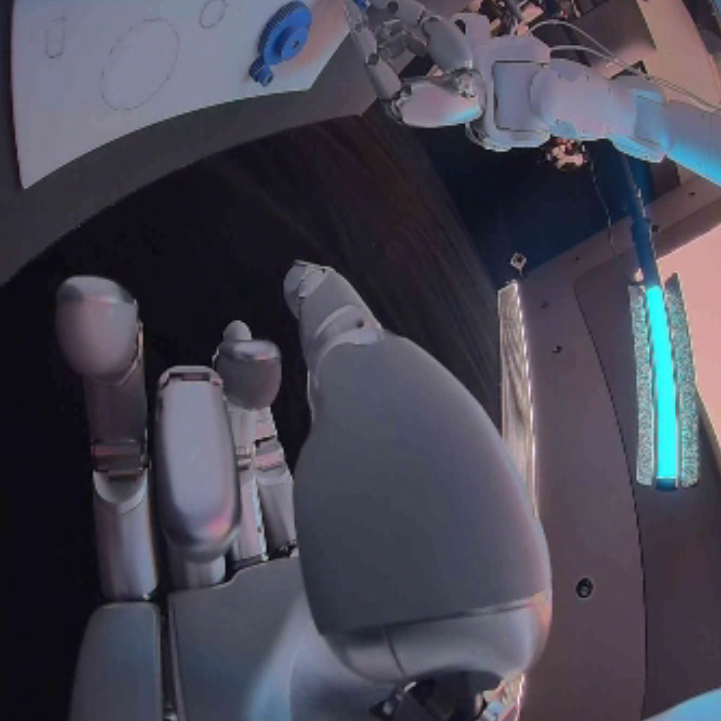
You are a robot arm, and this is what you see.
Please determine whether point (152, 94) is closer to the camera than point (540, 315). Reply YES or NO.
=> YES
Please determine whether point (527, 375) is closer to the camera than point (505, 332). Reply YES or NO.
=> YES
Please determine whether point (516, 392) is closer to the camera than point (540, 293). Reply YES or NO.
=> YES
What's the depth to point (525, 356)? Answer in a sentence.
=> That's 2.49 m.
What's the straight distance from point (516, 392) over to point (505, 332)? Answer in a sentence.
=> I'd say 0.63 m.
